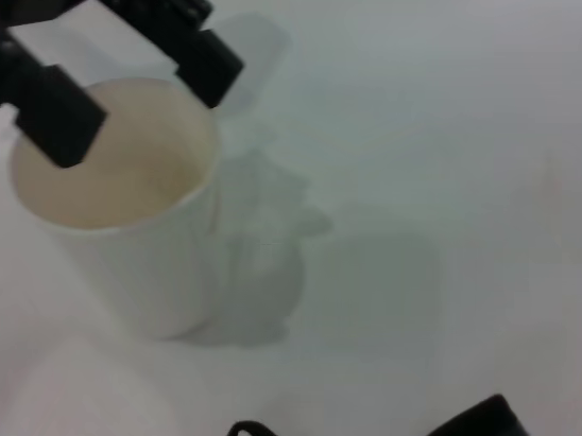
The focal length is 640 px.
Camera distance of the cup at (132,232) (cm)? Leave out the unit.

19.5

Compute the depth of point (457,227) in camera coordinates. Measure in cm. Leave out the unit.

29.6

Between point (106,16) and point (194,37), which is further from where the shot was taken?

point (106,16)

How far from the camera would you say point (529,288) is (cm)? Leave out the unit.

27.3

What's the camera depth reading for point (144,395) (cm)? Leave out the unit.

25.2

Is point (318,426) nearer than 9.8 cm to the camera or not?

No

